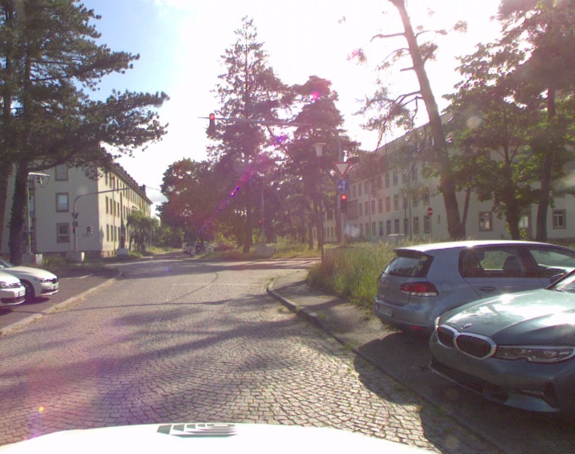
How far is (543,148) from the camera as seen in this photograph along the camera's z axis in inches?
999

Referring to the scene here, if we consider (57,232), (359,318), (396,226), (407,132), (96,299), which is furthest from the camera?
(396,226)

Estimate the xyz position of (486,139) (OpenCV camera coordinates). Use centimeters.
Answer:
(1135, -512, 3177)

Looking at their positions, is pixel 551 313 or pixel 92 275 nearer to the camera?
pixel 551 313

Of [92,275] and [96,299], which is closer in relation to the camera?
[96,299]

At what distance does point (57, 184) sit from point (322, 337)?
50.8 m

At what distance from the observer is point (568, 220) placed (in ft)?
204

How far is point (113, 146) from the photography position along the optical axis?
26499 mm

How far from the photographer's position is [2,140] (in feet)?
73.3

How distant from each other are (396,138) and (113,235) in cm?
4348

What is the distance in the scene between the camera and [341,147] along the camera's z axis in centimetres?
4209

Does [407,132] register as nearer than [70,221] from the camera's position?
Yes

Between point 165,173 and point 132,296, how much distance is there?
53.0 m

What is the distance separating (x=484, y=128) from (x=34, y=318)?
33.9 metres

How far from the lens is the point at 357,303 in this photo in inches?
429

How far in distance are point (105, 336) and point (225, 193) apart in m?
40.0

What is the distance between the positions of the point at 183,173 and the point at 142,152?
35789 mm

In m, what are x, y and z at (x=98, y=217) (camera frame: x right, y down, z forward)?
(-21.67, -1.19, 51.46)

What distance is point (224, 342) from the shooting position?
7282 mm

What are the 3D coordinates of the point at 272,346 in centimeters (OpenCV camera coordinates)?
(-27, 173, 706)

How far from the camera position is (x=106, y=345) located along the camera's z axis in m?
6.82

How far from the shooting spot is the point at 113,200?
60843 millimetres

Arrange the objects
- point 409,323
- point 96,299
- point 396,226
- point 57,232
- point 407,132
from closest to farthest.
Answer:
1. point 409,323
2. point 96,299
3. point 407,132
4. point 57,232
5. point 396,226
